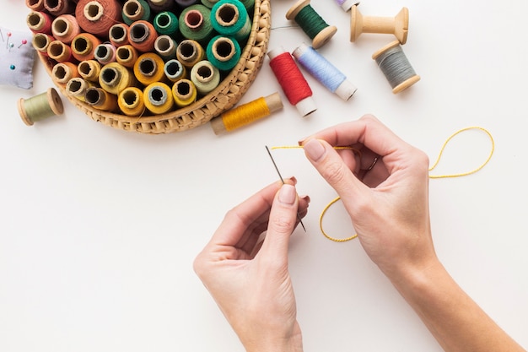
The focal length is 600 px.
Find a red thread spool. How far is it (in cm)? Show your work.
Location: (292, 81)
Edge pixels: (274, 50), (309, 113)
Apparent span = sqrt((309 - 274)**2 + (113 - 50)**2) = 72 px
Physical span ~ 6.8 cm
Depth = focal length * physical span / apparent span = 600 * 6.8 / 72 = 56.7 cm
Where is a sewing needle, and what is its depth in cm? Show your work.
Location: (283, 182)
Edge pixels: (266, 145), (305, 231)
Apparent span = sqrt((305 - 266)**2 + (231 - 145)**2) = 94 px
Physical span ~ 8.5 cm
Depth = focal length * physical span / apparent span = 600 * 8.5 / 94 = 54.3 cm
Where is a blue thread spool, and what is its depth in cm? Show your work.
Location: (324, 72)
Edge pixels: (297, 48), (352, 94)
Apparent span = sqrt((352 - 297)**2 + (94 - 48)**2) = 72 px
Physical span ~ 6.9 cm
Depth = focal length * physical span / apparent span = 600 * 6.9 / 72 = 57.5 cm
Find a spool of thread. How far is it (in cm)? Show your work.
Location: (246, 113)
Edge pixels: (212, 127), (281, 100)
Apparent span = sqrt((281 - 212)**2 + (127 - 100)**2) = 74 px
Physical span ~ 7.0 cm
Depth = focal length * physical span / apparent span = 600 * 7.0 / 74 = 56.8 cm
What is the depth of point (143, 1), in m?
0.52
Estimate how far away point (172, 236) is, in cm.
58.4
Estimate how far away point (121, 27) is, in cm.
50.9
